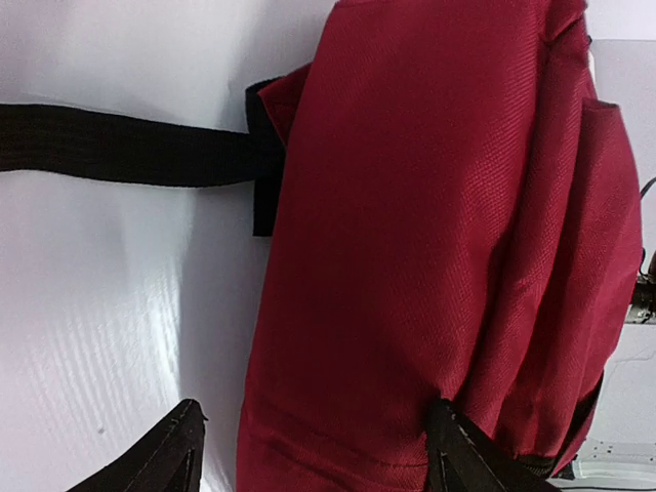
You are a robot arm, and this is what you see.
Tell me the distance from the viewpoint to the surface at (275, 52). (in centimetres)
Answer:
14.6
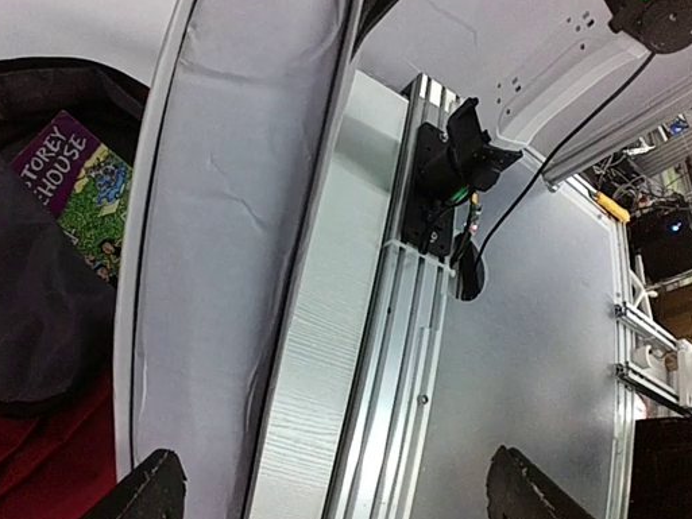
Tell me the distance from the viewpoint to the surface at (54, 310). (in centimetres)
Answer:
26.8
